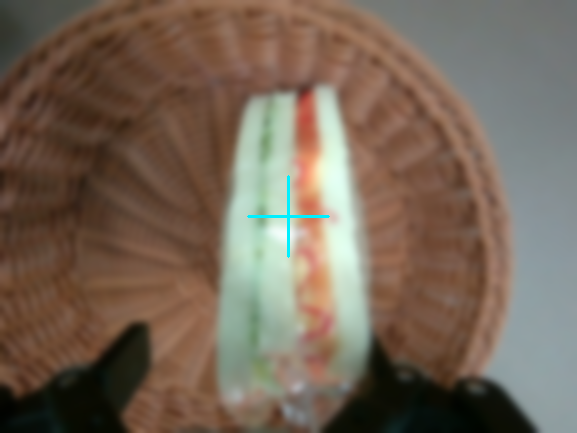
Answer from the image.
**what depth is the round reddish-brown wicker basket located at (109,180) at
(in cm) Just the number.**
21.3

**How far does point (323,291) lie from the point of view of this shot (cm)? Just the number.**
12.4

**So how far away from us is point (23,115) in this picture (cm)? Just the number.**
17.0

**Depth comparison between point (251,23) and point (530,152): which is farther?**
point (530,152)

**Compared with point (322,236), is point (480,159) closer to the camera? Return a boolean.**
false

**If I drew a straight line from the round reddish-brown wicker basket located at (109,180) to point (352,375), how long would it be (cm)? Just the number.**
17.9

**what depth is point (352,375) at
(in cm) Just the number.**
12.2

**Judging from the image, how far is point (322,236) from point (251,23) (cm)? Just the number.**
10.9

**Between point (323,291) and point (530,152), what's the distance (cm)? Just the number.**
18.9

